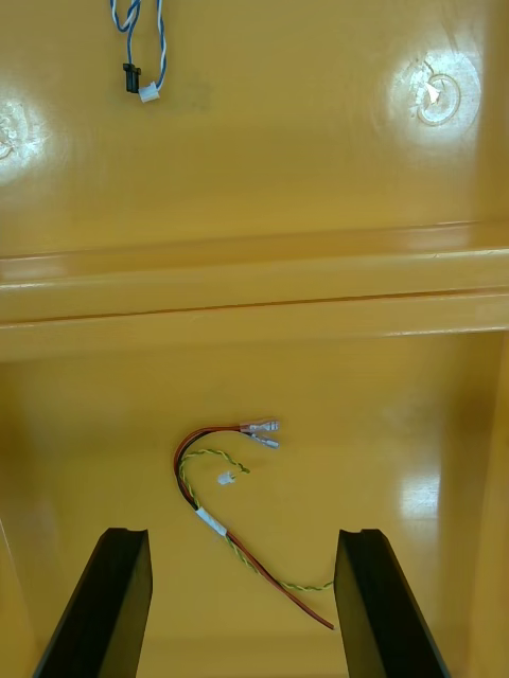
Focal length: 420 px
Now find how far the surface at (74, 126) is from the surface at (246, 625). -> Approximately 31.8 cm
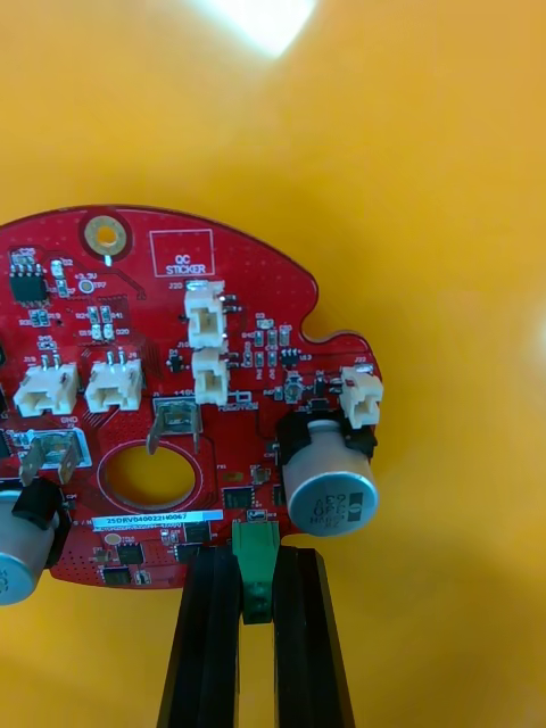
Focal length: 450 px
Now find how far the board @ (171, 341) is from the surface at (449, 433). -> Approximately 6.3 cm
